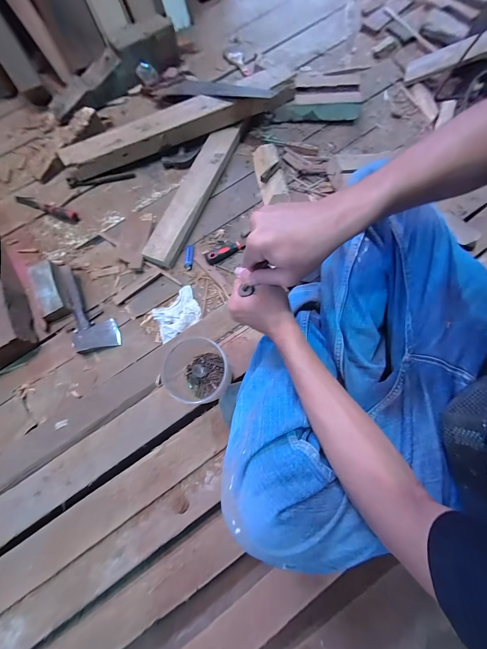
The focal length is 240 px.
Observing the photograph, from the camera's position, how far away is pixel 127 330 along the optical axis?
65.8 centimetres

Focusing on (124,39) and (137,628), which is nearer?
(137,628)

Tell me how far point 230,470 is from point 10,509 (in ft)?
1.501

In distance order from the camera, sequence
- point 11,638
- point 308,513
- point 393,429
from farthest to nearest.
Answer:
1. point 11,638
2. point 393,429
3. point 308,513

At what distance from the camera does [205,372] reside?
1.572 ft

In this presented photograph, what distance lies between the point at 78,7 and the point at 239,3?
0.665 metres

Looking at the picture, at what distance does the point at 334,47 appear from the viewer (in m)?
0.968

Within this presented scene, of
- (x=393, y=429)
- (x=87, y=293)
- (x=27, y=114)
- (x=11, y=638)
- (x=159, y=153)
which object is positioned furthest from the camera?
(x=27, y=114)

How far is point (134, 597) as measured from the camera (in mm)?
398

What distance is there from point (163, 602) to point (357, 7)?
6.432 feet

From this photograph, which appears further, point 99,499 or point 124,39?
point 124,39

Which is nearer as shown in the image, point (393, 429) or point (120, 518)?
point (393, 429)

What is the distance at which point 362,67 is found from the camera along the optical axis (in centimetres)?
91.5

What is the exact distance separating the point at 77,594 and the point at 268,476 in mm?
446

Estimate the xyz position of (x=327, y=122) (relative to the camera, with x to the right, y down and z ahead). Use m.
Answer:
(0.294, -0.703, 0.851)

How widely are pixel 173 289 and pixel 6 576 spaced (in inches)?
24.60

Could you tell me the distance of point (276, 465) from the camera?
10.11 inches

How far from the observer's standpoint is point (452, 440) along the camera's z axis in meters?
0.307

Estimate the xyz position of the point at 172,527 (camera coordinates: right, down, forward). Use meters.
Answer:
(-0.126, 0.358, 0.430)

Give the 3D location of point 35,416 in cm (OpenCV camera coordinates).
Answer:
(-51.7, 22.9, 60.7)

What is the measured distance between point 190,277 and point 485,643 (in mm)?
709

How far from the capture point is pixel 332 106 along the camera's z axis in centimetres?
81.5

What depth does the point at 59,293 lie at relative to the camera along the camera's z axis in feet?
2.162
